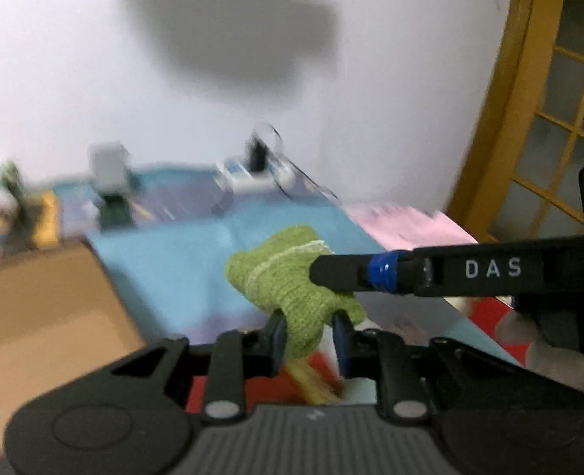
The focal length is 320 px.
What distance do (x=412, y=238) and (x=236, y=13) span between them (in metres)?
0.680

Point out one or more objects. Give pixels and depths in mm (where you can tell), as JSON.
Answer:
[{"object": "green knitted cloth", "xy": [291, 279], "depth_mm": 145}, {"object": "blue-covered table", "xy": [187, 253], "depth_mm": 472}, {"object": "pink sheet", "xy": [411, 223], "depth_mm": 851}, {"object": "yellow-framed door", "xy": [575, 94]}, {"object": "cardboard box", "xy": [28, 309]}]

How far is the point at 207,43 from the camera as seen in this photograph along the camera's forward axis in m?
0.533

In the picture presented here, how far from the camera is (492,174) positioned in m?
1.236

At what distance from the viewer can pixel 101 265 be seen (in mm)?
283

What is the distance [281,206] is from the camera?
2.081ft

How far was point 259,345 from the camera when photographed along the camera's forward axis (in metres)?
0.098

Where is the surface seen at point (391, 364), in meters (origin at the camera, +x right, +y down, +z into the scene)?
(0.026, 0.033, 0.076)

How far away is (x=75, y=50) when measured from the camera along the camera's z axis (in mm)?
404

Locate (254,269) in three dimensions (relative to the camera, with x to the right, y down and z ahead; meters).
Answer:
(-0.019, 0.016, 0.158)

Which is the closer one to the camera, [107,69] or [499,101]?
[107,69]

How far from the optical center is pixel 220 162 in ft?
2.336

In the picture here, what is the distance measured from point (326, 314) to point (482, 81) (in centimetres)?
132.4

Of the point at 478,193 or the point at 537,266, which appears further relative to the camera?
the point at 478,193

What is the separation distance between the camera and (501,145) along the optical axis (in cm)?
116.5

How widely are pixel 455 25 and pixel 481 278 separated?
1.091 m

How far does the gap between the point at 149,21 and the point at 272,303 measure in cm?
58.5

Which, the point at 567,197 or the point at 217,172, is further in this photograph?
the point at 567,197
